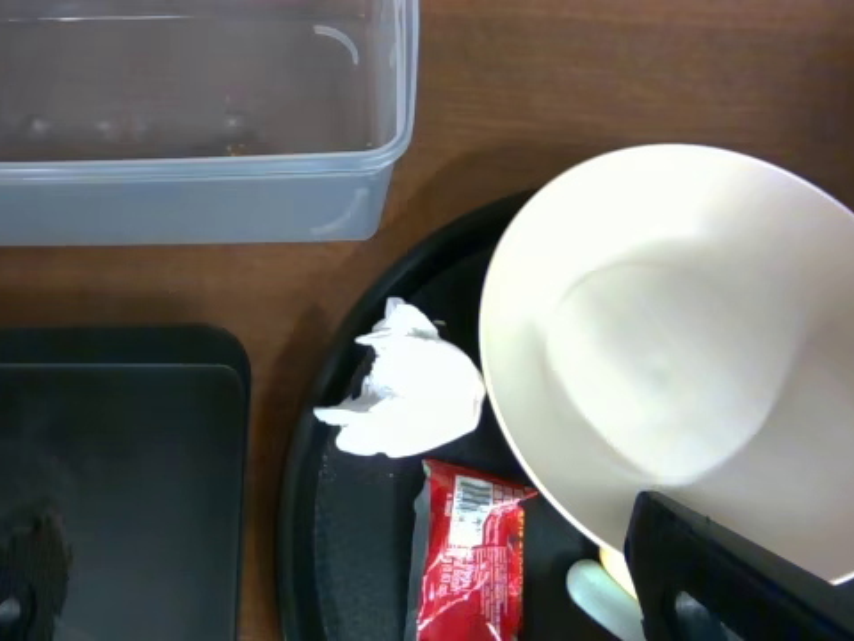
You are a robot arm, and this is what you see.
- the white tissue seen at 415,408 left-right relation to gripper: Right.
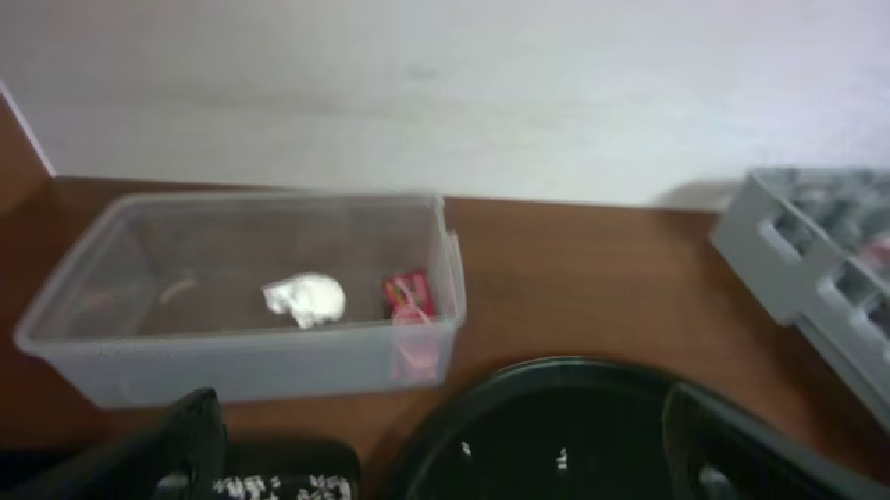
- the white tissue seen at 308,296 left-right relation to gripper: Left.
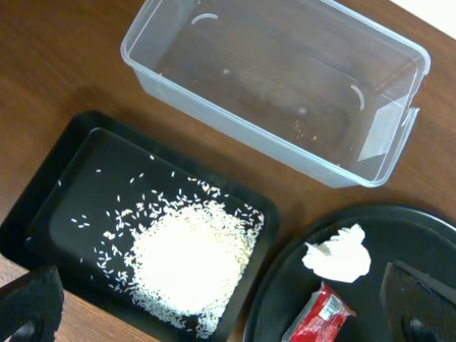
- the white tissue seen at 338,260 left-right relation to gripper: Right.
